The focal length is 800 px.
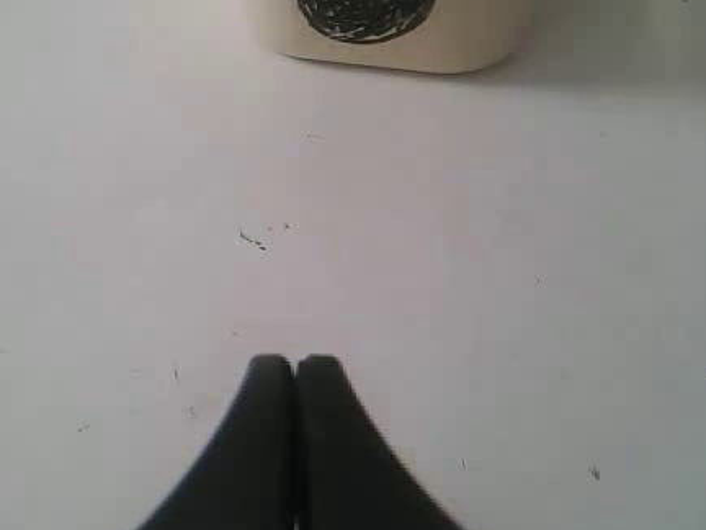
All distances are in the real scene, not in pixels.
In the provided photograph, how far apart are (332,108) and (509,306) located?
0.142 meters

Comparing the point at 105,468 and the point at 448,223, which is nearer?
the point at 105,468

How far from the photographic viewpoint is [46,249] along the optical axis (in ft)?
1.046

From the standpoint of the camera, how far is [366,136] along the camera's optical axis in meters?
0.385

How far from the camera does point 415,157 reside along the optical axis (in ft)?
1.236

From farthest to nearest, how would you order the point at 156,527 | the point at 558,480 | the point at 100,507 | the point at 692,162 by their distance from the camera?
the point at 692,162 > the point at 558,480 > the point at 100,507 > the point at 156,527

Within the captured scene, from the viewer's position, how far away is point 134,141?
371 millimetres

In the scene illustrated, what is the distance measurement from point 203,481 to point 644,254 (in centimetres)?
29.4

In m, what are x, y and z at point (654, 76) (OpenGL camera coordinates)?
(0.159, 0.100, -0.437)

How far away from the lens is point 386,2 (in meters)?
0.381

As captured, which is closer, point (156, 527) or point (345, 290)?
point (156, 527)

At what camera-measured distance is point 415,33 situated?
1.293ft

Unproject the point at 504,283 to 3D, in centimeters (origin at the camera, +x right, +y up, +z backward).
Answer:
(5.9, -0.7, -32.5)

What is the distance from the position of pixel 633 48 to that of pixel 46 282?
1.106ft

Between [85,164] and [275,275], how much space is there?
11.1cm

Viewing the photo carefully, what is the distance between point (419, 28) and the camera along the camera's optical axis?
39.2cm

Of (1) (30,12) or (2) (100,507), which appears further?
(1) (30,12)

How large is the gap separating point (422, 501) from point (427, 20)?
339 millimetres

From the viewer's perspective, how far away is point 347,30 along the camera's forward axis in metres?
0.397

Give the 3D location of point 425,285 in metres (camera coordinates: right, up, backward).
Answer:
(0.028, -0.008, -0.321)

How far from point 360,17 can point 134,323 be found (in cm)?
19.1

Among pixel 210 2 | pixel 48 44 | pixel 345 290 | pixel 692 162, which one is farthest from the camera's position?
pixel 210 2

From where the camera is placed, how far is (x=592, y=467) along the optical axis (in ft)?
0.893
